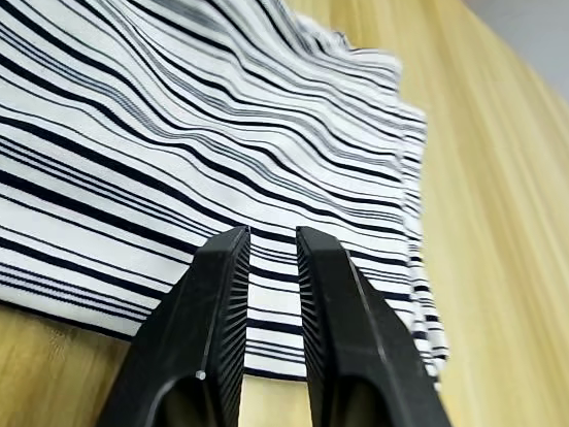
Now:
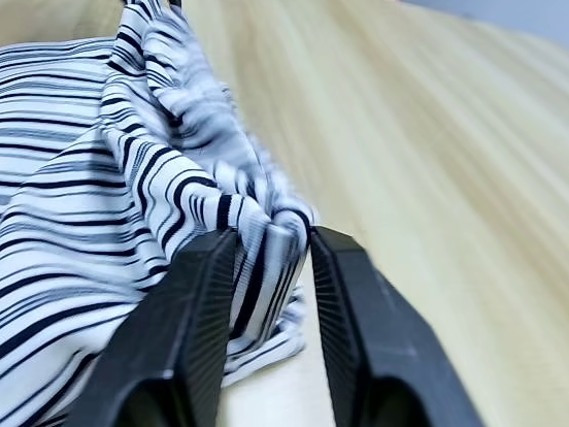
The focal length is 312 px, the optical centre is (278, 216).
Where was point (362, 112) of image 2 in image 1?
[428, 108]
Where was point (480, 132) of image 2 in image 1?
[514, 171]
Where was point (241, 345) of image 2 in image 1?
hidden
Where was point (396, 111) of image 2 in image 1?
[454, 120]
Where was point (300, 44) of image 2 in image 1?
[389, 13]
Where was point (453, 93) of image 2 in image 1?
[500, 124]
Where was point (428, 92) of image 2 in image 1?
[481, 114]
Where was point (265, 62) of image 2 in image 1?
[356, 16]
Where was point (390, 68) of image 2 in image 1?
[456, 76]
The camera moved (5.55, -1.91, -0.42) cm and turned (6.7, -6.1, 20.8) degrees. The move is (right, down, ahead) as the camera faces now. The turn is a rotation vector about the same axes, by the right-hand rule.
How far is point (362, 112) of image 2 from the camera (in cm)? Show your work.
In image 1: (428, 108)
Lens distortion: small
Corrected for the turn = (428, 108) rotated by (-6.7, 6.1, -20.8) degrees = (420, 91)
Shift in x = 420 - 362 = 58 px
Pixels from centre = 420 - 278 = 142 px
Depth = (focal length * move right - pixels from centre * move ahead) / shift = (312 * 5.55 - 142 * (-0.42)) / 58 = (1731.6 - (-59.64)) / 58 = 1791.24 / 58 = 30.9 cm
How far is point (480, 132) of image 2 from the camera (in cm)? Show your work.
In image 1: (514, 171)
Lens distortion: small
Corrected for the turn = (514, 171) rotated by (-6.7, 6.1, -20.8) degrees = (535, 113)
Shift in x = 535 - 480 = 55 px
Pixels from centre = 535 - 278 = 257 px
Depth = (focal length * move right - pixels from centre * move ahead) / shift = (312 * 5.55 - 257 * (-0.42)) / 55 = (1731.6 - (-107.94)) / 55 = 1839.54 / 55 = 33.4 cm
